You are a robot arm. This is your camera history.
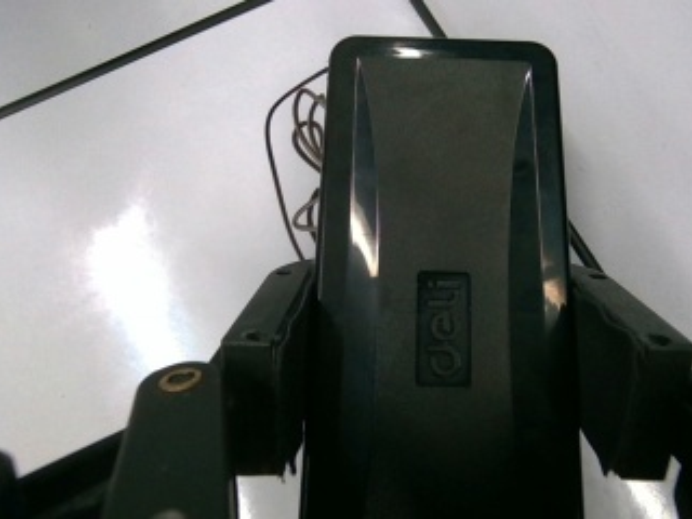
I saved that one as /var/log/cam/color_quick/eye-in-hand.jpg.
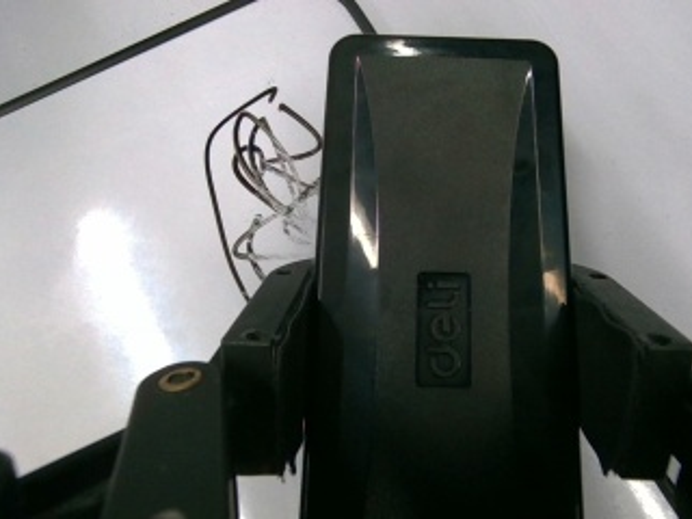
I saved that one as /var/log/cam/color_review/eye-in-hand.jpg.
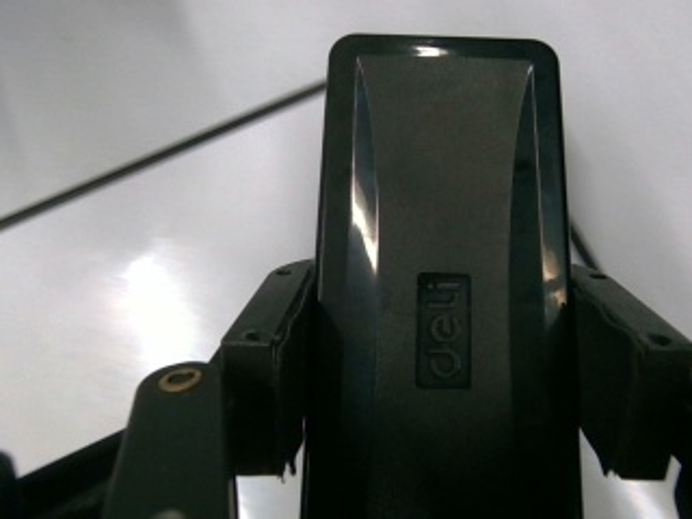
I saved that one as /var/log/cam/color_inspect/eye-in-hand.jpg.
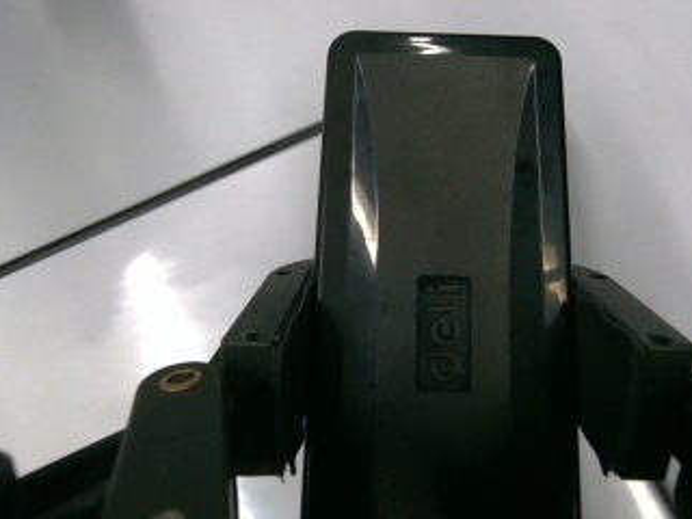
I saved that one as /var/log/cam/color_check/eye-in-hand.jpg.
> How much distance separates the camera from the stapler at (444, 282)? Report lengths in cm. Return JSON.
{"estimate_cm": 7.6}
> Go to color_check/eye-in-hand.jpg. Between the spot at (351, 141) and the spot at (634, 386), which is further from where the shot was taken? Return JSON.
{"estimate": "spot at (351, 141)"}
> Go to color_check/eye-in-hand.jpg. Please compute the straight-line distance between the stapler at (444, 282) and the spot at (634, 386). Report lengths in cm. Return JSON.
{"estimate_cm": 3.1}
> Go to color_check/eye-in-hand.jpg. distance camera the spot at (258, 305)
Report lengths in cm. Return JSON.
{"estimate_cm": 7.5}
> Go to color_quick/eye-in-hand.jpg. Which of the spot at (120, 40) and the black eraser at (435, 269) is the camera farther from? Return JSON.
{"estimate": "spot at (120, 40)"}
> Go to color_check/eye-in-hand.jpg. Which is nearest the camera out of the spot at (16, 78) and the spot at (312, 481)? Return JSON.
{"estimate": "spot at (312, 481)"}
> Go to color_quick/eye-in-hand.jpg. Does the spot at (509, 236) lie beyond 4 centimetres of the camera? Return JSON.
{"estimate": true}
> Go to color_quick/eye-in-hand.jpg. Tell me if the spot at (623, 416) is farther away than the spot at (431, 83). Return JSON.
{"estimate": false}
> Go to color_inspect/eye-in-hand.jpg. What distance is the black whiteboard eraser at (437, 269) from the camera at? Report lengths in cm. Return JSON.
{"estimate_cm": 7.7}
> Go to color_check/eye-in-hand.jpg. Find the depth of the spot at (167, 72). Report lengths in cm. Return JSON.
{"estimate_cm": 13.8}
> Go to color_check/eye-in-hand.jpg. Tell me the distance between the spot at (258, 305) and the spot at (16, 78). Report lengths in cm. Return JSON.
{"estimate_cm": 11.8}
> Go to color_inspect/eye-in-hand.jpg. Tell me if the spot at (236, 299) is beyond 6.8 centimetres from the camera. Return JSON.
{"estimate": true}
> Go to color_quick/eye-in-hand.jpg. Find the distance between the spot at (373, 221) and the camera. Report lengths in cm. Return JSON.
{"estimate_cm": 8.0}
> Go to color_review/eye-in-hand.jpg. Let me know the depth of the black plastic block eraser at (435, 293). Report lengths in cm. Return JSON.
{"estimate_cm": 7.6}
